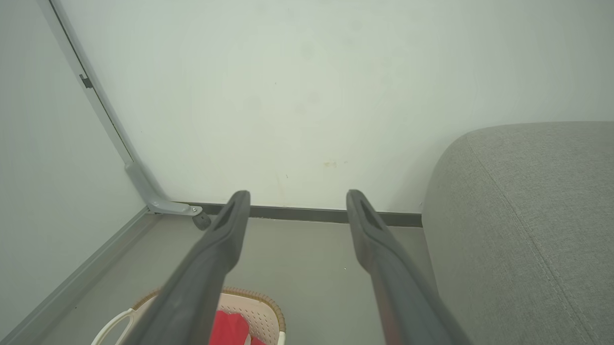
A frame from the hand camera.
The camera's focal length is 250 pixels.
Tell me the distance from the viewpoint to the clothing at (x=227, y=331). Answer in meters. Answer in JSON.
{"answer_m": 0.410}

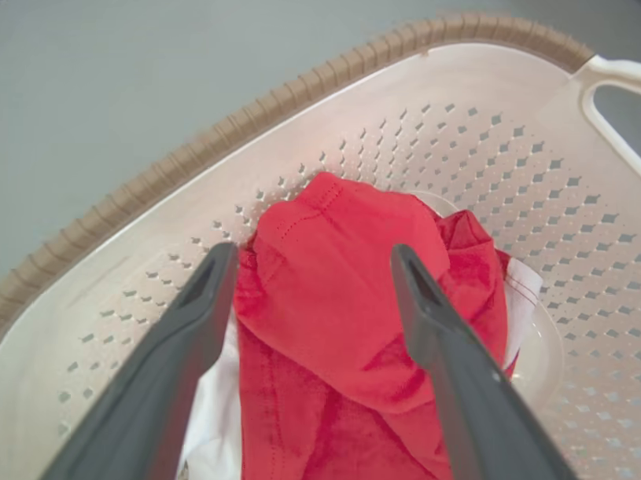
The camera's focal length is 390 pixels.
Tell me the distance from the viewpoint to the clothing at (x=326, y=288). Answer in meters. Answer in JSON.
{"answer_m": 0.177}

